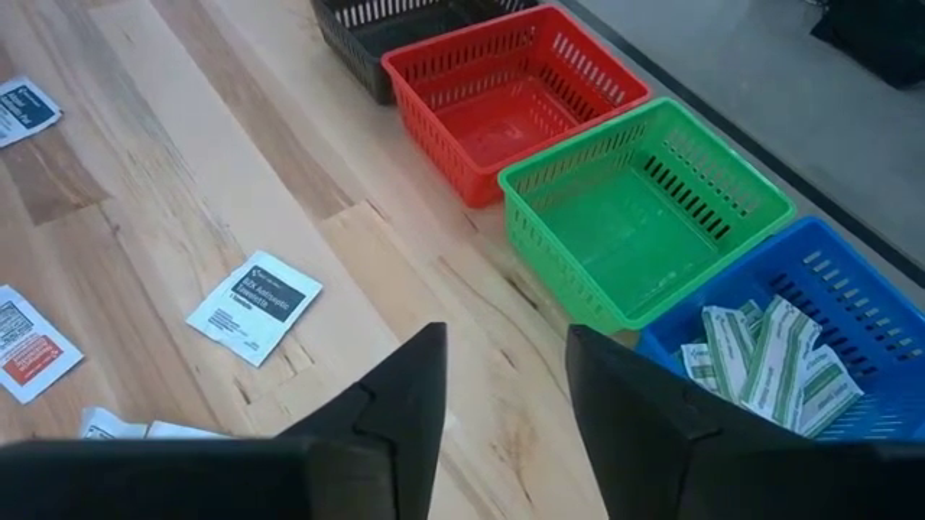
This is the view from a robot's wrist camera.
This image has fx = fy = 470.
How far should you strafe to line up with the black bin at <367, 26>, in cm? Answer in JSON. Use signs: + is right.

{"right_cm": -9.1}

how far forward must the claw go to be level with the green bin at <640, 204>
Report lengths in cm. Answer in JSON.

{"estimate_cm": 23.7}

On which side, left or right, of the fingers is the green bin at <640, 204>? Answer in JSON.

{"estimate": "right"}

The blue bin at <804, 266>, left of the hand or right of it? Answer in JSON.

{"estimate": "right"}

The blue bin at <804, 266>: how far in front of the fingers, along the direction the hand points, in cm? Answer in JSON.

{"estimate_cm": 17.7}

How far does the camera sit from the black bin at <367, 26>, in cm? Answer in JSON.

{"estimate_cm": 39.0}

